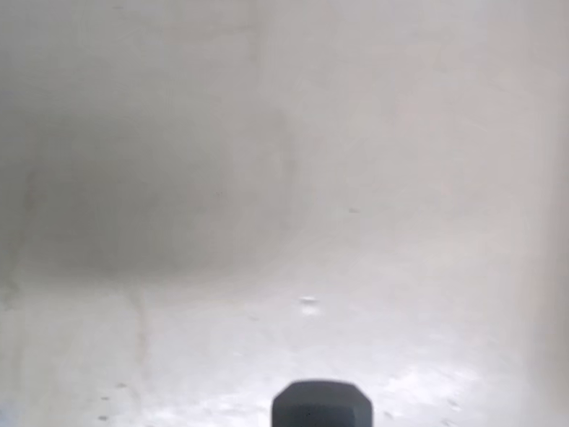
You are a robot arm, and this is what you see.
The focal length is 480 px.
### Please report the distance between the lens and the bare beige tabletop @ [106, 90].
approx. 6.8 in

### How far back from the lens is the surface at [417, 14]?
approx. 7.2 in

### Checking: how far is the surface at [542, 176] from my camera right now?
approx. 7.6 in

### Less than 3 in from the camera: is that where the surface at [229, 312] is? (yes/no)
no

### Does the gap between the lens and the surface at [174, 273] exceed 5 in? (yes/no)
yes

